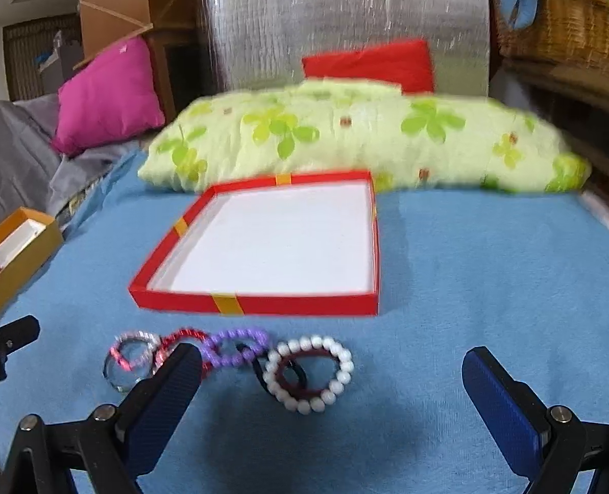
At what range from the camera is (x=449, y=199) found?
1.412ft

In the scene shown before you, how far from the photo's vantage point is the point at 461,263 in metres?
0.314

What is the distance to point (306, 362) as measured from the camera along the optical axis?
9.56 inches

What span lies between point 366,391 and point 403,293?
112mm

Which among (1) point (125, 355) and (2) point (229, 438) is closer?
(2) point (229, 438)

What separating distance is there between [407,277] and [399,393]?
5.29 inches

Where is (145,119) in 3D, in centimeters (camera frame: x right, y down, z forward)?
(-46.9, -37.1, 78.0)

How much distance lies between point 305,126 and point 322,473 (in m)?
0.469

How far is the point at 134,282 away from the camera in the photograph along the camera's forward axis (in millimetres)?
321

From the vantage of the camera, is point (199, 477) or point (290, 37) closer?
point (199, 477)

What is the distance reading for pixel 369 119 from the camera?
18.06 inches

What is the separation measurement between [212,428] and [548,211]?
0.517 metres

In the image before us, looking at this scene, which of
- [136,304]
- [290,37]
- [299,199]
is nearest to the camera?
[136,304]

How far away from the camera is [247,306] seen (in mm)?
286

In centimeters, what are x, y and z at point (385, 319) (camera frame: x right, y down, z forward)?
(7.1, 6.5, 26.7)

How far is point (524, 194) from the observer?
1.376 ft

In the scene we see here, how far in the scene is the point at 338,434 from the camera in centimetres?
18.8
